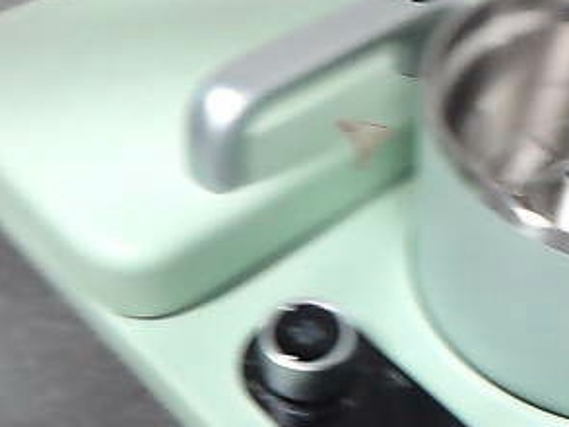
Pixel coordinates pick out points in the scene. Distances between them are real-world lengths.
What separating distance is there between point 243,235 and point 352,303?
0.161ft

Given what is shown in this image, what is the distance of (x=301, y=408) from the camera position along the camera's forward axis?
0.301 m

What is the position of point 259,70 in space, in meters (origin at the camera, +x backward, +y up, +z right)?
(-0.326, 0.051, -0.009)

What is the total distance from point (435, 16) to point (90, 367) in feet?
0.680

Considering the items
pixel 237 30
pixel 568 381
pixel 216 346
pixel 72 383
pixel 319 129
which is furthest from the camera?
pixel 237 30

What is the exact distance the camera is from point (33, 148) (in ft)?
1.173

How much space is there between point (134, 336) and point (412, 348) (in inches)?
4.06

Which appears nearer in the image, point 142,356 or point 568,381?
point 568,381

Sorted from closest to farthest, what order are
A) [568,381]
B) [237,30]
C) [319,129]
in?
[568,381]
[319,129]
[237,30]

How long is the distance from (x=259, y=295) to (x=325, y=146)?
0.214 ft

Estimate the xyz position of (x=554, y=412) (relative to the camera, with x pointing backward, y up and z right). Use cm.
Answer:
(-29.9, -7.1, 9.6)

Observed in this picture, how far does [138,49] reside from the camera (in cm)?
40.1

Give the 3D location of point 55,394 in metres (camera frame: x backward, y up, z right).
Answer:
(-0.378, -0.077, -0.096)

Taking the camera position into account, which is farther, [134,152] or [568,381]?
[134,152]

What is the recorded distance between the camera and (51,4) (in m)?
0.430

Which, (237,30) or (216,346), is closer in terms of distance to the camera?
(216,346)

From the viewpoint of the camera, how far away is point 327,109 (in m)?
0.352

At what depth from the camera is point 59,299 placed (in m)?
0.414

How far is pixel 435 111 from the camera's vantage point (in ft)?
0.940

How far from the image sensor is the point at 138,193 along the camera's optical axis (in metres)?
0.337

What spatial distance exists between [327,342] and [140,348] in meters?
0.072

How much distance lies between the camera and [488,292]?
28.6cm

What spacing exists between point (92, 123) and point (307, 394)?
145 millimetres
